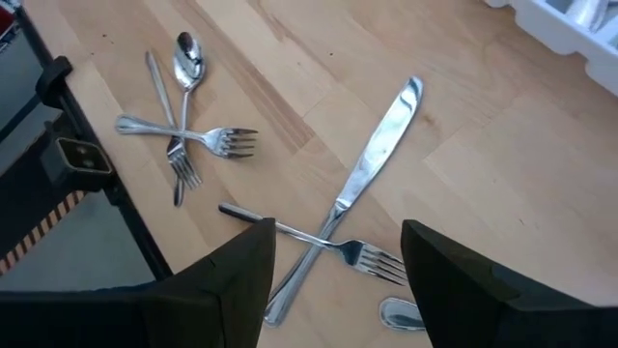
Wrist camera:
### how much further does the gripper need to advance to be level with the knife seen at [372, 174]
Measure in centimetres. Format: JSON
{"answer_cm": 13.6}

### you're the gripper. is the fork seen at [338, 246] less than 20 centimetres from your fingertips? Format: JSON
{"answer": true}

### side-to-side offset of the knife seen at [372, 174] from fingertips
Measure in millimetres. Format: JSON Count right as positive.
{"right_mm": 37}

